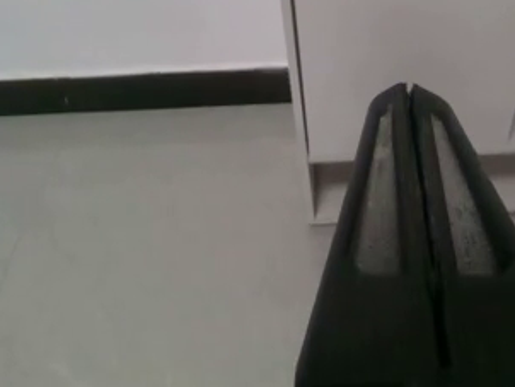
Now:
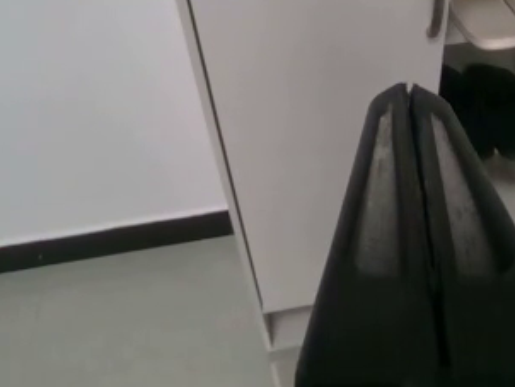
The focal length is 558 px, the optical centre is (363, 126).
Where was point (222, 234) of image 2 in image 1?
[271, 103]
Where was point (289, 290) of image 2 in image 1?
[346, 128]
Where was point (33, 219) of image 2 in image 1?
[59, 49]
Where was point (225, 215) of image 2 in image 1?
[277, 78]
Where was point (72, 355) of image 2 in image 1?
[83, 207]
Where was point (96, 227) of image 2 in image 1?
[129, 72]
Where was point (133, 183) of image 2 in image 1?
[174, 15]
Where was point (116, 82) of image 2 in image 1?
out of view
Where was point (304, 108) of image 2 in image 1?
out of view
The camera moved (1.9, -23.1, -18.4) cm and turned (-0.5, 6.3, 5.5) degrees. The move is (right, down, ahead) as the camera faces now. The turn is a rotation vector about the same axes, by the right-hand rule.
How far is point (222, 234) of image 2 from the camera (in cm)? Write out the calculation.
Match in image 1: (271, 103)
Lens distortion: small
Corrected for the turn = (271, 103) rotated by (0.5, -6.3, -5.5) degrees = (205, 110)
Parallax in y = 110 − 234 = -124 px
Pixels from centre = 110 − 126 = -16 px
Depth = (focal length × move down − pixels from centre × move ahead) / parallax = (558 × (-23.1) − (-16) × (-18.4)) / (-124) = (-12889.8 − 294.4) / (-124) = -13184.2 / (-124) = 106.3 cm
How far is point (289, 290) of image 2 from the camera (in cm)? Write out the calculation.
Match in image 1: (346, 128)
Lens distortion: small
Corrected for the turn = (346, 128) rotated by (0.5, -6.3, -5.5) degrees = (284, 128)
Parallax in y = 128 − 290 = -162 px
Pixels from centre = 128 − 126 = 2 px
Depth = (focal length × move down − pixels from centre × move ahead) / parallax = (558 × (-23.1) − 2 × (-18.4)) / (-162) = (-12889.8 − (-36.8)) / (-162) = -12853 / (-162) = 79.3 cm
